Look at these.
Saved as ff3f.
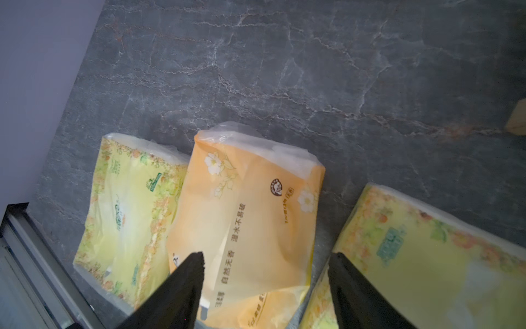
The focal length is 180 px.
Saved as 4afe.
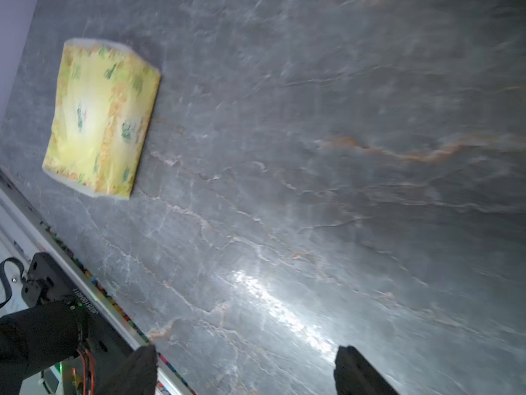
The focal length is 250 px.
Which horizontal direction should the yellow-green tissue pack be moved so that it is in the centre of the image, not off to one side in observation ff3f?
Right.

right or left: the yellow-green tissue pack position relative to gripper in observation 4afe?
Left.

